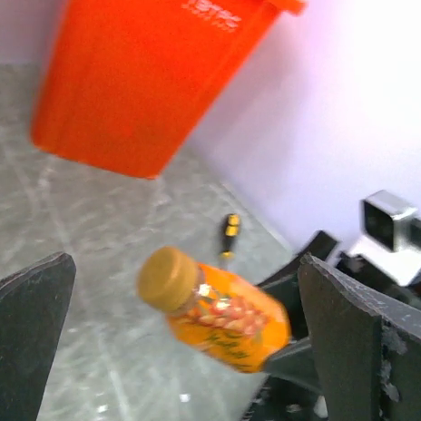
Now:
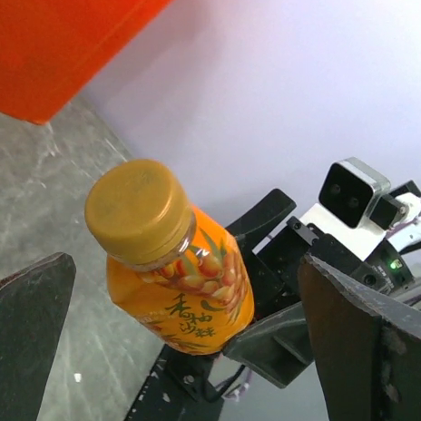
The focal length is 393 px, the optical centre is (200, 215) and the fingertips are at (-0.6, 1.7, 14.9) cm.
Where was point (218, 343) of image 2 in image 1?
[257, 363]
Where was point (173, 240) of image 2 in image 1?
[185, 293]
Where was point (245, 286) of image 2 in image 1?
[262, 318]
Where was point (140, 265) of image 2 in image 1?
[173, 312]
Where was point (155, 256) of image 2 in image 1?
[177, 305]
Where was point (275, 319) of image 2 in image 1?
[305, 342]
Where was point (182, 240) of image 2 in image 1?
[193, 292]
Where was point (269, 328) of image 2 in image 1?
[300, 349]
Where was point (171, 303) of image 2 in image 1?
[206, 336]
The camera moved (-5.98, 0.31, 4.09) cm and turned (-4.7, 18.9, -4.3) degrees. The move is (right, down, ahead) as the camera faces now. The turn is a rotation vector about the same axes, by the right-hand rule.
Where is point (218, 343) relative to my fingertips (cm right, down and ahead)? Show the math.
In image 1: (257, 363)
Lens distortion: small
Without the rotation = (257, 363) rotated by (4.7, -18.9, 4.3) degrees = (116, 327)
Parallax in x = 116 − 218 = -102 px
Pixels from centre = 116 − 200 = -84 px
Depth = (focal length × move right − pixels from centre × move ahead) ÷ parallax = (393 × (-5.98) − (-84) × 4.09) ÷ (-102) = (-2350.14 − (-343.56)) ÷ (-102) = -2006.58 ÷ (-102) = 19.7 cm
Right of the camera = (x − centre x) × depth ÷ focal length = (218 − 200) × 19.7 ÷ 393 = 0.9 cm
Down from the camera = (y − centre y) × depth ÷ focal length = (343 − 215) × 19.7 ÷ 393 = 6.4 cm
From the fingertips = (right, down, depth) − fingertips = (0.9, 6.4, 19.7) − (-0.6, 1.7, 14.9) = (1.5, 4.7, 4.8) cm
If I closed now, would that point be between the fingertips? no
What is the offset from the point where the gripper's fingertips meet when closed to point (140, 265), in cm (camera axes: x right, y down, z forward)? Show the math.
In image 1: (173, 312)
Lens distortion: small
Without the rotation = (173, 312) rotated by (4.7, -18.9, 4.3) degrees = (30, 277)
Parallax in x = 30 − 140 = -110 px
Pixels from centre = 30 − 200 = -170 px
Depth = (focal length × move right − pixels from centre × move ahead) ÷ parallax = (393 × (-5.98) − (-170) × 4.09) ÷ (-110) = (-2350.14 − (-695.3)) ÷ (-110) = -1654.84 ÷ (-110) = 15.0 cm
Right of the camera = (x − centre x) × depth ÷ focal length = (140 − 200) × 15.0 ÷ 393 = -2.3 cm
Down from the camera = (y − centre y) × depth ÷ focal length = (265 − 215) × 15.0 ÷ 393 = 1.9 cm
From the fingertips = (right, down, depth) − fingertips = (-2.3, 1.9, 15.0) − (-0.6, 1.7, 14.9) = (-1.7, 0.2, 0.1) cm
If I closed now, would that point be between the fingertips? yes
